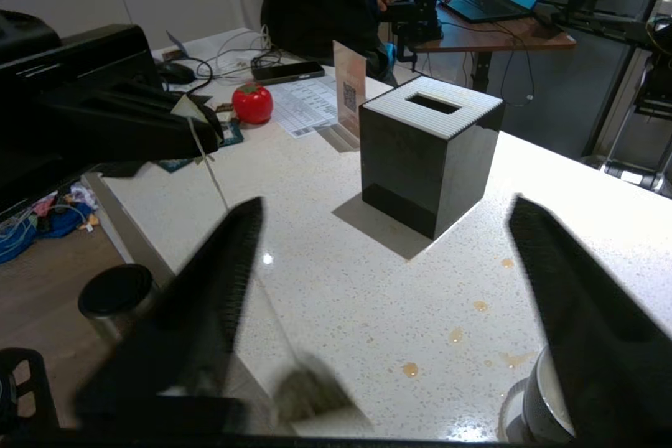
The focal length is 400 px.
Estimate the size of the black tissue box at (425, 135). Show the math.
Real size ~ 20.7 cm
Opposite edges: (403, 224), (439, 81)
Size in pixels = sqrt((439 - 403)**2 + (224 - 81)**2) = 147 px
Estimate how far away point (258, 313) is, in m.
0.466
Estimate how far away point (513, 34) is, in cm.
139.0
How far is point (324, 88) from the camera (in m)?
0.933
